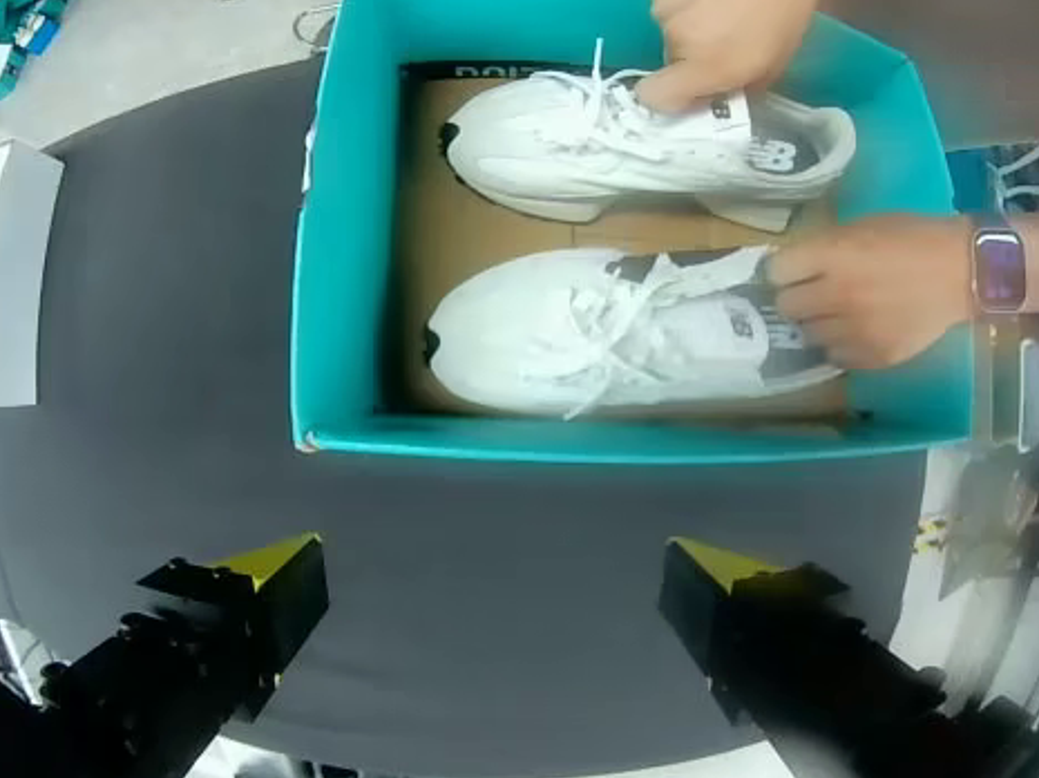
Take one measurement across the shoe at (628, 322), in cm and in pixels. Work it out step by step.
Physical span ≈ 8.7 cm
Edge pixels: (621, 253), (636, 402)
Apparent span = sqrt((636 - 621)^2 + (402 - 253)^2) = 150 px
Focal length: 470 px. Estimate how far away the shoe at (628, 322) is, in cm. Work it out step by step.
Depth = focal length * physical span / apparent span = 470 * 8.7 / 150 = 27.3 cm
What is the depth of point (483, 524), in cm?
34.9
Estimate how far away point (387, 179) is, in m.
0.306
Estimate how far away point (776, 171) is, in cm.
25.1
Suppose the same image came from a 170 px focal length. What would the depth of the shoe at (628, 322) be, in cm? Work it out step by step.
Depth = focal length * physical span / apparent span = 170 * 8.7 / 150 = 9.9 cm
